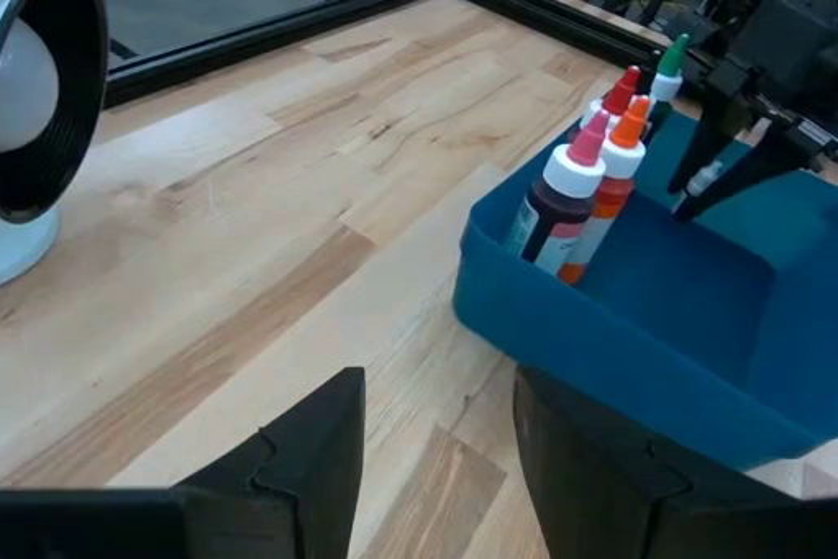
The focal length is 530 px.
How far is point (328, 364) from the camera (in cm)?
27.0
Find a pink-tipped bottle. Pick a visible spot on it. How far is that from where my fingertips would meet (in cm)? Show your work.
Where the fingertips would meet: pixel (444, 393), depth ≈ 11.0 cm
Pink-tipped bottle: pixel (553, 213), depth ≈ 26.6 cm
Forward = object depth − fingertip depth = 26.6 − 11.0 = 15.6 cm
Right of the fingertips ≈ 6.9 cm
Down from the fingertips ≈ -6.2 cm
Distance = √(forward² + right² + down²) = √(15.6² + 6.9² + (-6.2)²) = 18.1 cm
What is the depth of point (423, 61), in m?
0.533
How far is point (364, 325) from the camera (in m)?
0.291
